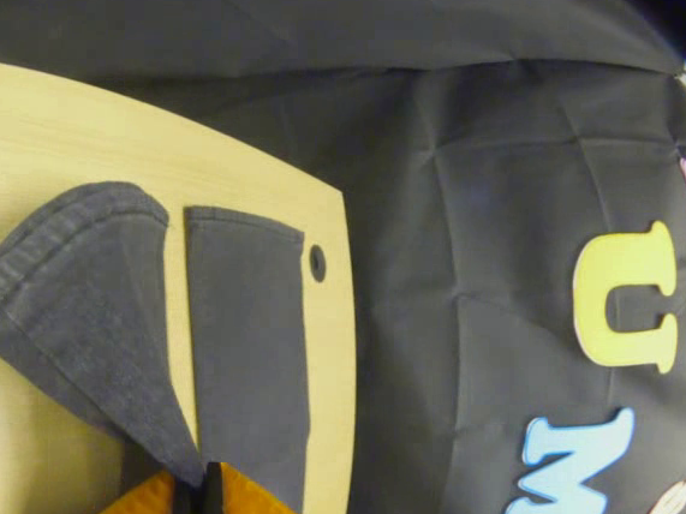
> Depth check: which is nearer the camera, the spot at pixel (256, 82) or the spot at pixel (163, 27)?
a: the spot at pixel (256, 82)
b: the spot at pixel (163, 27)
b
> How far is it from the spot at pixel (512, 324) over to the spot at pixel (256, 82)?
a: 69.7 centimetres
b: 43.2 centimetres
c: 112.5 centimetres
c
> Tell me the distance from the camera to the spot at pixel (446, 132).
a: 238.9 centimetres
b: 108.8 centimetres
b
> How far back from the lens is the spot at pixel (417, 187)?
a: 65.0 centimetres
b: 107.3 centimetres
b
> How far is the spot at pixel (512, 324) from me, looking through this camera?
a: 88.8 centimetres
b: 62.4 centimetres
a
